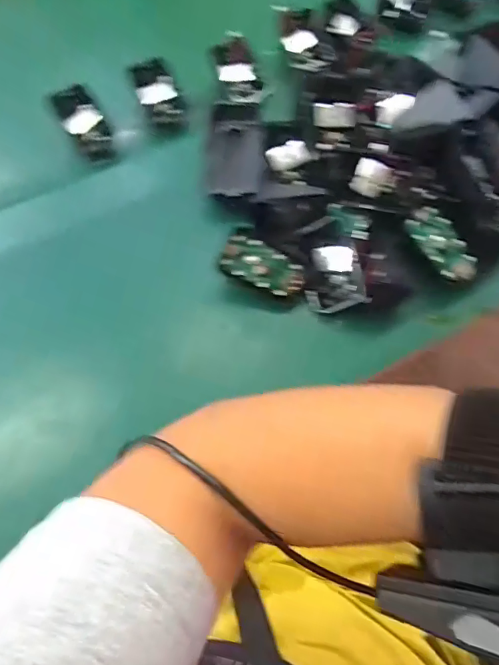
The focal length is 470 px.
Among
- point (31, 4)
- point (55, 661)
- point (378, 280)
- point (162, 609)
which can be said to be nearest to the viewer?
point (55, 661)

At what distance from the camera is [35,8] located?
0.73 metres

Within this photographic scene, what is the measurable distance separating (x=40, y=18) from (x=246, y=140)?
55.4 centimetres

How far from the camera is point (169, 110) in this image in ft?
1.62

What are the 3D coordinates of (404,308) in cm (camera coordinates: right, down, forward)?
(13.5, -2.1, 40.5)

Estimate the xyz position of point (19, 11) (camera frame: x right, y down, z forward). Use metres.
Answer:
(-0.359, -0.500, 0.726)

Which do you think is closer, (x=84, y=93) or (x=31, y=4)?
(x=84, y=93)

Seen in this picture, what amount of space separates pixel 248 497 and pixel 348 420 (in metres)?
0.05

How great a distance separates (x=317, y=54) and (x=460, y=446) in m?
0.51

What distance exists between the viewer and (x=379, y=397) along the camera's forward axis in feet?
0.62

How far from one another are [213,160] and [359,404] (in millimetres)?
325

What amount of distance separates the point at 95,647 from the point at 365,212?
1.193 feet

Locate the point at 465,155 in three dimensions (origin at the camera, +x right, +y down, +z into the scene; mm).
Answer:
(179, -147, 386)

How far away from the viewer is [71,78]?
0.80 metres

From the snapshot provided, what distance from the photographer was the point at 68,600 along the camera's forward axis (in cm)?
15.2

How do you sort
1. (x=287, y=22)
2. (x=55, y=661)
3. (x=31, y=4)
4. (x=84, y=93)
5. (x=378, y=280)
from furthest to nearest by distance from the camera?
(x=31, y=4)
(x=287, y=22)
(x=84, y=93)
(x=378, y=280)
(x=55, y=661)

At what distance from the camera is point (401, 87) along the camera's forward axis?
410mm

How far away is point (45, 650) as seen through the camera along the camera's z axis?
139mm

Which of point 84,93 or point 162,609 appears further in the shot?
point 84,93

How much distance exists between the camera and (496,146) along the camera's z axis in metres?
0.39

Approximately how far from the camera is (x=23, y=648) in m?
0.14

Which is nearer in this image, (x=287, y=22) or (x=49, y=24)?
(x=287, y=22)

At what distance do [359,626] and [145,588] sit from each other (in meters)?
0.23
